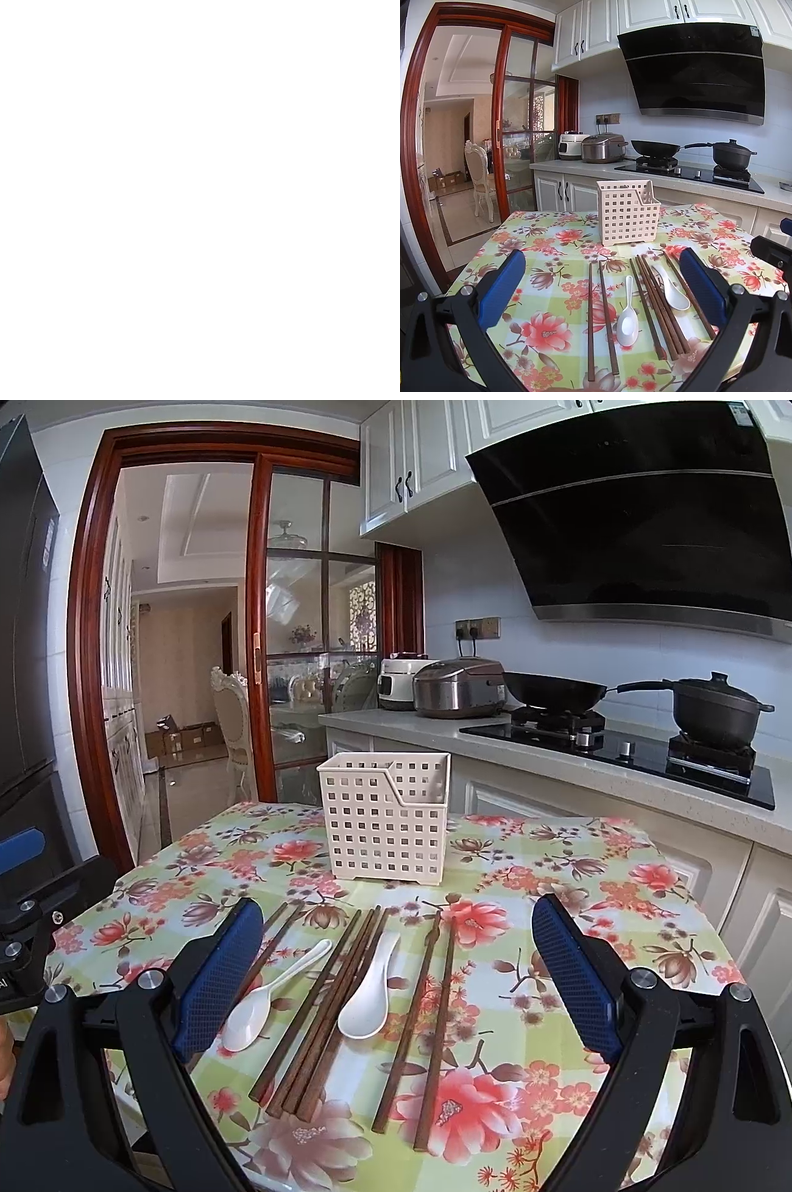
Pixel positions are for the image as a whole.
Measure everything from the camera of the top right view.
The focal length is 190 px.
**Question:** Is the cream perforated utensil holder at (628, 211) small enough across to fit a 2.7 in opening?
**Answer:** no

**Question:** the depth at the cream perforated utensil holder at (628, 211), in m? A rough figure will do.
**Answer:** ~0.44 m

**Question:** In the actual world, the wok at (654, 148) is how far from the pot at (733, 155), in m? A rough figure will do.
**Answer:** ~0.44 m

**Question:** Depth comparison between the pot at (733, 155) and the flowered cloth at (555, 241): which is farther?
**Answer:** the pot

